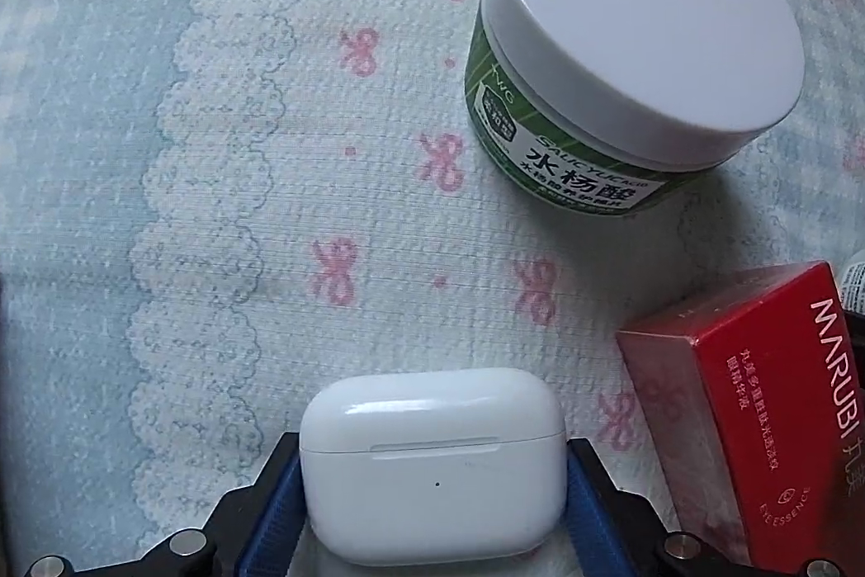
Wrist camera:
- Measuring sideways from the white-lidded jar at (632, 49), which edge of the frame, right or left, could a ruler reach only in the longest distance?
= left
- If you cut the photo in half but wanted to keep the white-lidded jar, which half would you throw away, left or right?
= left
